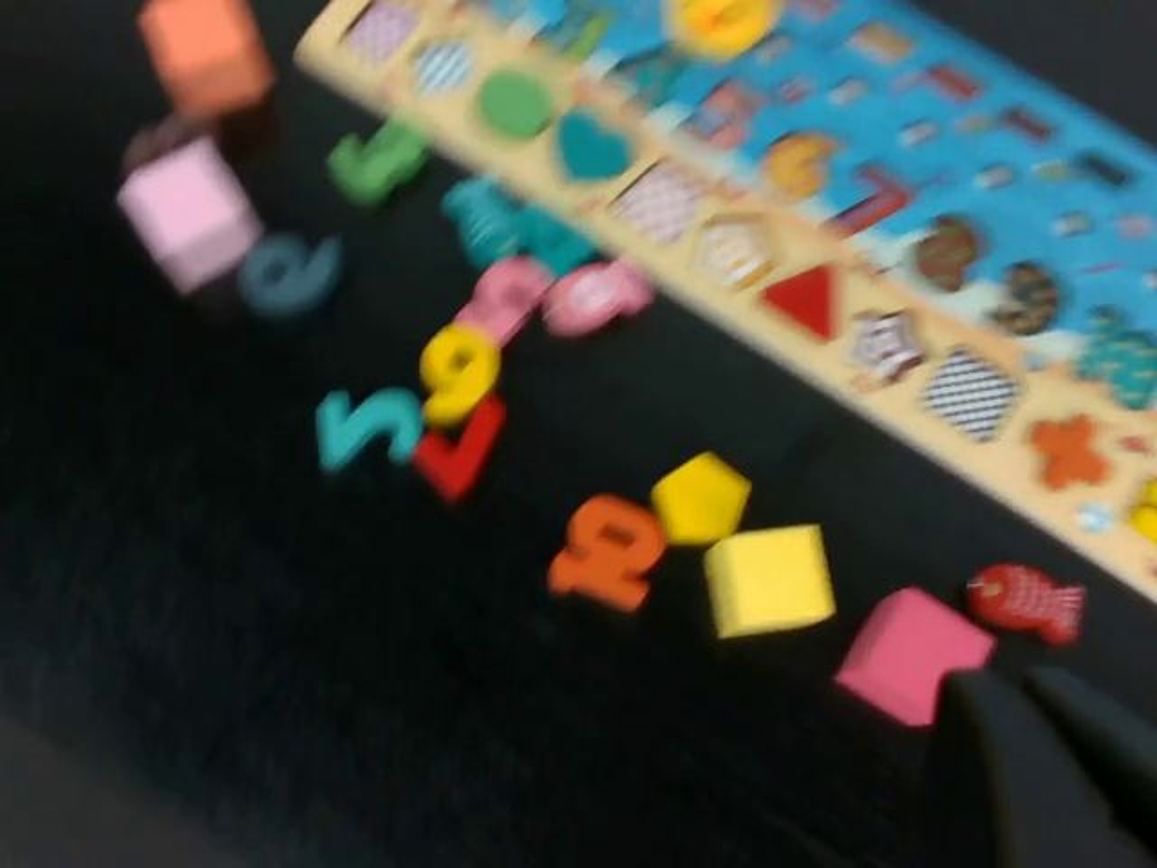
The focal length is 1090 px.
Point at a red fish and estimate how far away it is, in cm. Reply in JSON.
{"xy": [1009, 595], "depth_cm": 47.8}
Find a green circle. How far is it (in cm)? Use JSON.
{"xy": [516, 107], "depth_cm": 52.4}
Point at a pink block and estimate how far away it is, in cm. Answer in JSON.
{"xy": [913, 641], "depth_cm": 43.7}
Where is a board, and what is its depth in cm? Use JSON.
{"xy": [861, 194], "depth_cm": 52.9}
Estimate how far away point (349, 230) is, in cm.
50.4
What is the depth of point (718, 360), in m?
0.504
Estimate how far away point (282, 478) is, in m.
0.464
